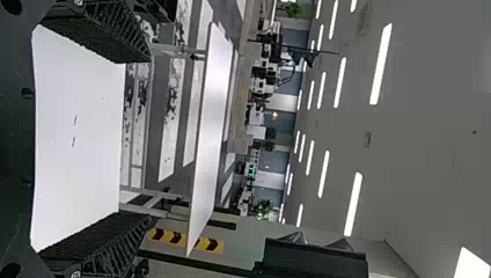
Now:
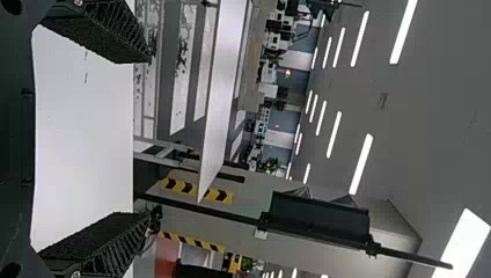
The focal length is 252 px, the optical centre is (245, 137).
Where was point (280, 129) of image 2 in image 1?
[270, 169]
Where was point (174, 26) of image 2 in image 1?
[163, 77]
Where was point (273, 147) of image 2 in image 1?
[265, 189]
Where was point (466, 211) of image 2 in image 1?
[463, 249]
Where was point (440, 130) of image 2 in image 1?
[425, 167]
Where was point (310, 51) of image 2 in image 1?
[295, 94]
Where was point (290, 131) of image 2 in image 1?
[280, 171]
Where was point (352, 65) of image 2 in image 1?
[335, 106]
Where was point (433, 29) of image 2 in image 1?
[405, 73]
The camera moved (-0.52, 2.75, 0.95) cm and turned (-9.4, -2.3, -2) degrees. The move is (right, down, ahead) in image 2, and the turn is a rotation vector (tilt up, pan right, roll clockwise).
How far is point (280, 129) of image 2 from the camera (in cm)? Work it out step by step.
Same point in image 1: (270, 169)
Lens distortion: small
With the camera's turn undone = (270, 169) rotated by (9.4, 2.3, 2) degrees = (280, 129)
Disparity in x = 280 - 280 = 0 px, too small to triangulate
Depth by eye ≈ 1400.4 cm
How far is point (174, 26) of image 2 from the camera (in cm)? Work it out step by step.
Same point in image 1: (163, 77)
Lens distortion: small
With the camera's turn undone = (163, 77) rotated by (9.4, 2.3, 2) degrees = (173, 29)
Disparity in y = 29 - 26 = 3 px, too small to triangulate
Depth by eye ≈ 230.4 cm
